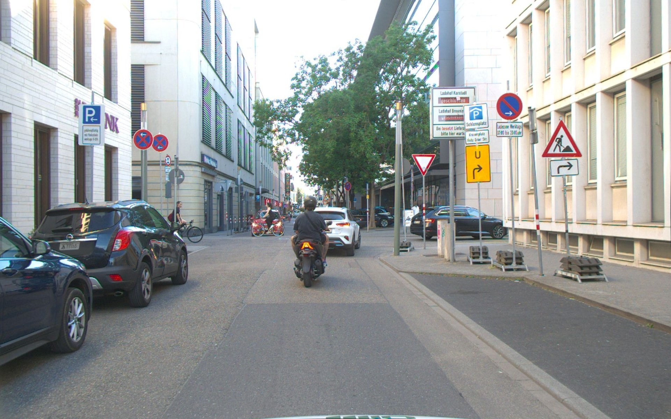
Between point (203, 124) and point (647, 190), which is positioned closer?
point (647, 190)

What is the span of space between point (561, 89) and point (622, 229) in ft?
16.0

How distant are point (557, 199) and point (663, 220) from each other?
4437 millimetres

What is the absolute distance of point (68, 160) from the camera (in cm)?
1605

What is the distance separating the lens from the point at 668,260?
11.4m

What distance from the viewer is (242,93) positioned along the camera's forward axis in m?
56.9

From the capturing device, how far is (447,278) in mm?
12009

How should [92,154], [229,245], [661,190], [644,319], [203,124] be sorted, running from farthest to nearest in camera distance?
[203,124] → [229,245] → [92,154] → [661,190] → [644,319]

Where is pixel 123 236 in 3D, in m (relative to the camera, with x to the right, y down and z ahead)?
(-3.28, 0.44, 8.49)

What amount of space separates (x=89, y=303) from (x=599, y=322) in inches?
248

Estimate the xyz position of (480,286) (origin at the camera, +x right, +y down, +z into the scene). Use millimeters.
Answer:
(2676, 1465, 10832)

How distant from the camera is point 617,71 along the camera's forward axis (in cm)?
1315

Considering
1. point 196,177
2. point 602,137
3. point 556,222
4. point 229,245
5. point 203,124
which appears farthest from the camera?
point 203,124

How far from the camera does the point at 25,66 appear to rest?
13.7 meters

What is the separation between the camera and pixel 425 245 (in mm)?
22178

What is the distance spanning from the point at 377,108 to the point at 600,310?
102ft

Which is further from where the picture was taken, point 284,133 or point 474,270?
point 284,133

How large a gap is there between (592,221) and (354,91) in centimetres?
2177

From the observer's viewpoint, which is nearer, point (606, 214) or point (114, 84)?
point (606, 214)

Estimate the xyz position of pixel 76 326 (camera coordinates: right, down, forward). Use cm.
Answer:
(-288, 125, 614)

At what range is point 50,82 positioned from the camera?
49.1ft

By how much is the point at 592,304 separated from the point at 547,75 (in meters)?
10.4

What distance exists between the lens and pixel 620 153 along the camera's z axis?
13.3 m
